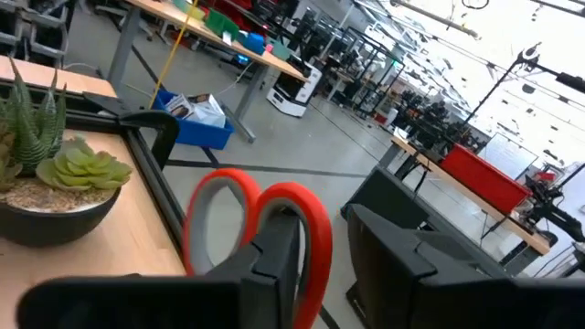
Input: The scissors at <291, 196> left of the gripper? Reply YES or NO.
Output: YES.
